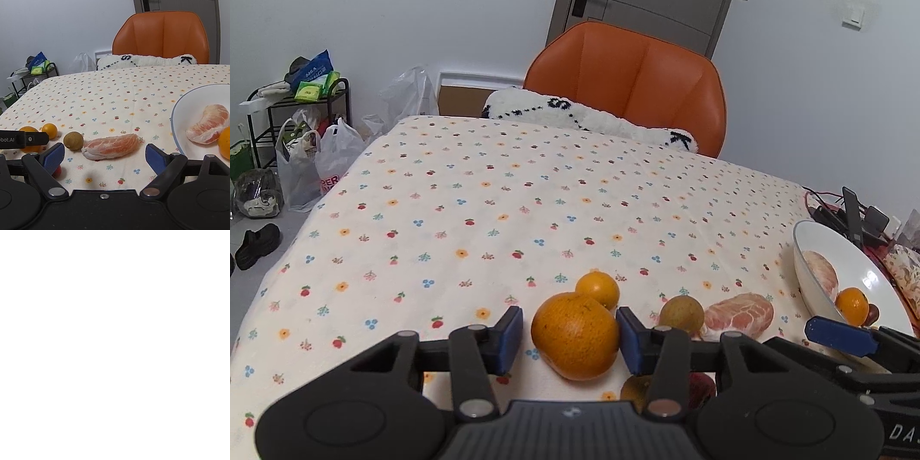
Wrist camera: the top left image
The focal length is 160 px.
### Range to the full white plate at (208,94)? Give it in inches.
8.3 in

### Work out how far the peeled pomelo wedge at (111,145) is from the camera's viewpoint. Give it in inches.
7.2 in

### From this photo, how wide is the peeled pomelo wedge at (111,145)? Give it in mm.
27 mm

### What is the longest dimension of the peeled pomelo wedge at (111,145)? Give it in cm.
7.3 cm

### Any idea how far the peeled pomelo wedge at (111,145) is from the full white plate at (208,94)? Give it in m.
0.168 m

